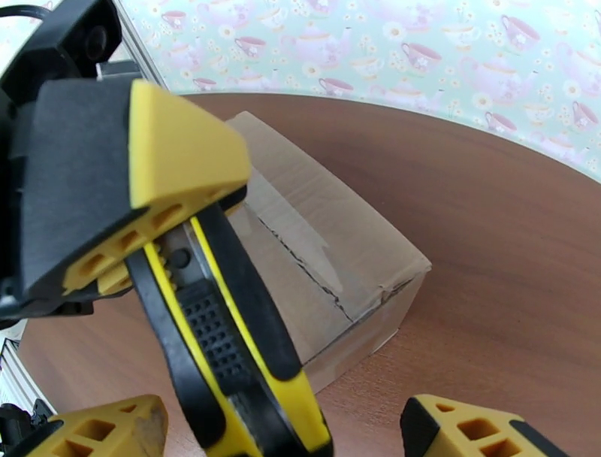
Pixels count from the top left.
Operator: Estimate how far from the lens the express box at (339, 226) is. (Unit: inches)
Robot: It's roughly 8.3 inches from the lens.
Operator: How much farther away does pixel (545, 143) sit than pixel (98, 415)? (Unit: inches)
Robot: 13.3 inches farther.
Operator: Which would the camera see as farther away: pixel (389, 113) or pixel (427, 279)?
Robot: pixel (389, 113)
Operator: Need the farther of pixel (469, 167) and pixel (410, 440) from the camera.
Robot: Pixel (469, 167) is farther.
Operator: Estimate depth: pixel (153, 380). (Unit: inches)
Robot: It's about 13.8 inches away.
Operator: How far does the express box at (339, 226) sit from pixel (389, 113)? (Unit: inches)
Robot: roughly 14.6 inches
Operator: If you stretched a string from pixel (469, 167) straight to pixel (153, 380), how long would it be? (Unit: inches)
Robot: About 20.9 inches, straight-line.
